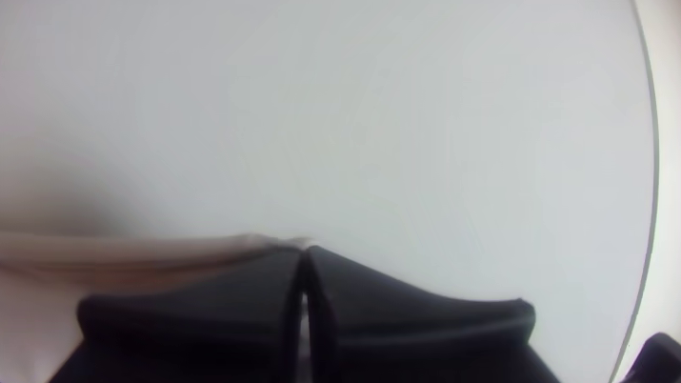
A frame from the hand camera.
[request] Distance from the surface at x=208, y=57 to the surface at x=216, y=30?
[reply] I'd say 0.024 m.
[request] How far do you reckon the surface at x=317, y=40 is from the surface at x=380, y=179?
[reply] Roughly 0.122 m in a straight line.
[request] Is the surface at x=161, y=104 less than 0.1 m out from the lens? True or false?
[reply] false
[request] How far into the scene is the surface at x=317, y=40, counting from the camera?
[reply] I'd say 0.237 m.
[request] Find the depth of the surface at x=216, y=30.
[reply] Its depth is about 0.221 m.
